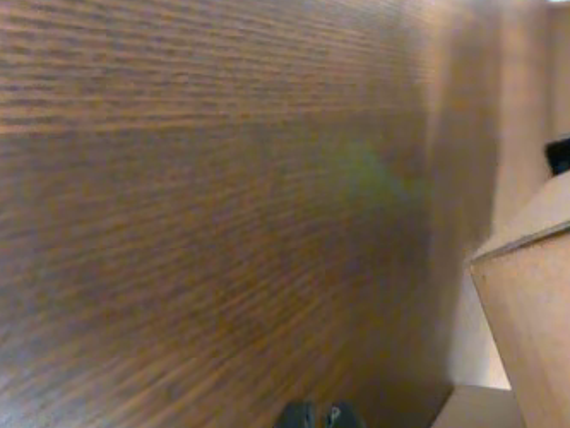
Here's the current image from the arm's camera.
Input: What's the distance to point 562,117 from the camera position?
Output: 0.825 meters
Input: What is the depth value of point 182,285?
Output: 0.138 meters
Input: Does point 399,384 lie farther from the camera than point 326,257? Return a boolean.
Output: true
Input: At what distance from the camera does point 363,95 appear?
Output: 0.229 meters
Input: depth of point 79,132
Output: 0.114 meters
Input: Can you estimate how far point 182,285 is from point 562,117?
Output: 0.839 meters
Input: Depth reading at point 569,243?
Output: 0.126 meters
